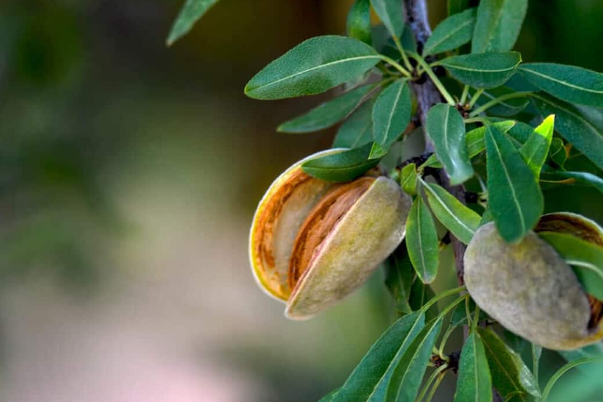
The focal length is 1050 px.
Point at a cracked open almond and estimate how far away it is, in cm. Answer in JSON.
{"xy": [323, 236], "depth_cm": 25.7}
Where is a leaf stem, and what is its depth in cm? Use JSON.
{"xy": [499, 100], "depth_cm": 25.8}
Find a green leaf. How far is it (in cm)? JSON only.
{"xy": [312, 68], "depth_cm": 24.3}
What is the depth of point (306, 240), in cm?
26.4
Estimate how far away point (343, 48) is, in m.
0.250
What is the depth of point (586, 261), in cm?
20.7
